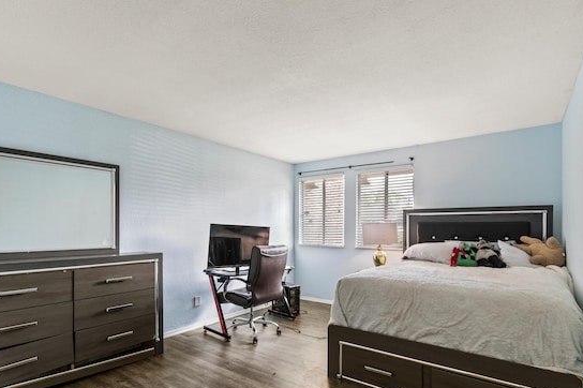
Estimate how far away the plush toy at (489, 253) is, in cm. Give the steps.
Edge pixels: (476, 262), (505, 262)
Physical span ≈ 29.6 cm
Span in pixels = 505 - 476 = 29 px
Focal length ≈ 310 px
Depth = focal length × physical span / span in pixels = 310 × 29.6 / 29 = 316.4 cm
